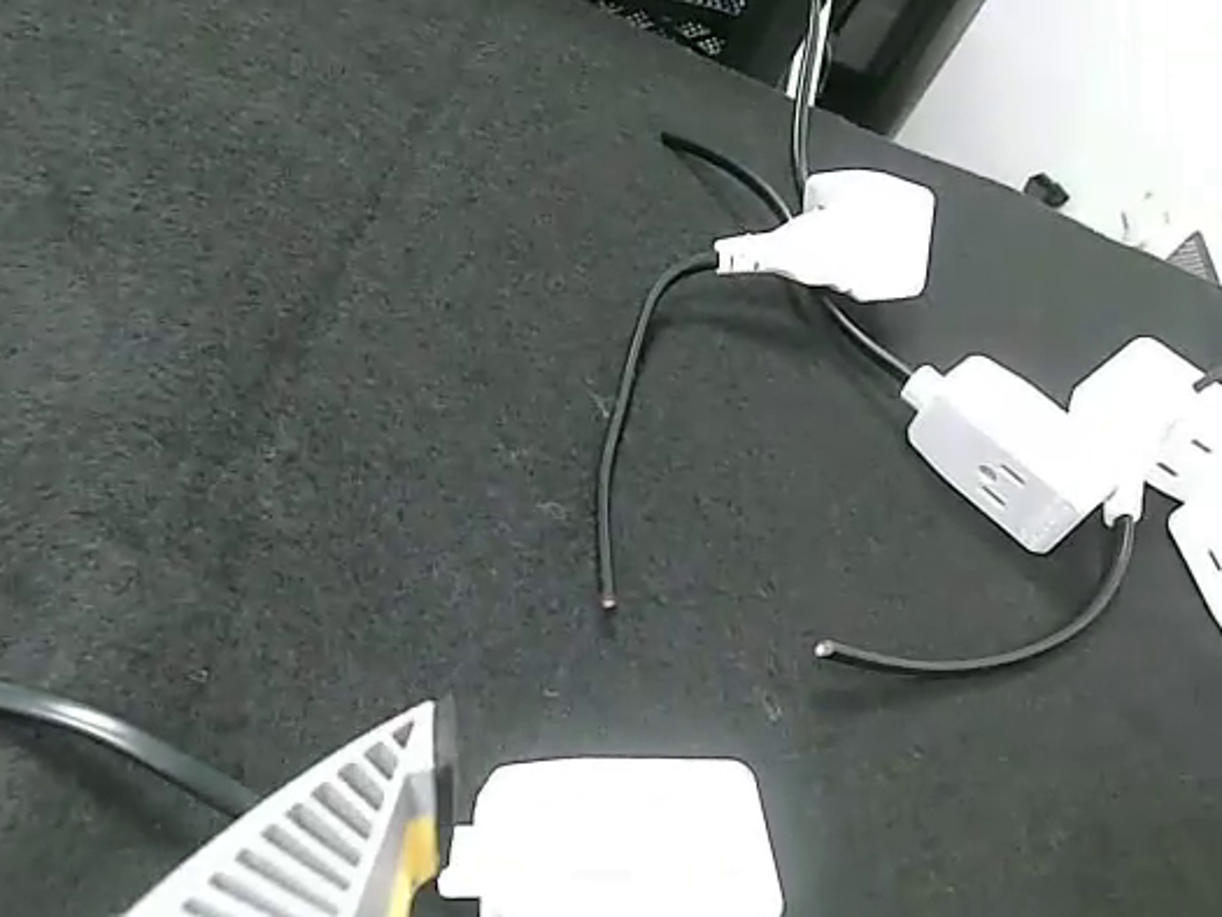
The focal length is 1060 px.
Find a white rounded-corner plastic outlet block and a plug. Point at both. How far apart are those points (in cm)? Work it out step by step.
White rounded-corner plastic outlet block: at (587, 855), depth ≈ 18.0 cm
Plug: at (990, 431), depth ≈ 27.0 cm
Difference across the image ≈ 13.6 cm
Depth difference = 27.0 - 18.0 = 9.0 cm
Distance = sqrt(difference across the image^2 + depth difference^2) = sqrt(13.6^2 + 9.0^2) = 16.3 cm
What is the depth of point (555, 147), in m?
0.319
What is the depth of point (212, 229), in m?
0.256
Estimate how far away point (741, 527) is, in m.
0.256
